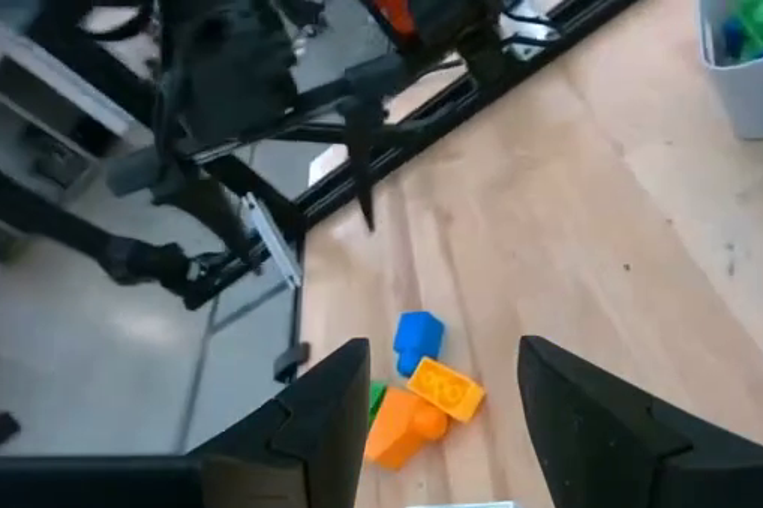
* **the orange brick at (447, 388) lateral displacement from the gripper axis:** 0.033 m to the right
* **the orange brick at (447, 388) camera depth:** 0.405 m
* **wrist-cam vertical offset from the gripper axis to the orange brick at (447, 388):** 0.178 m down
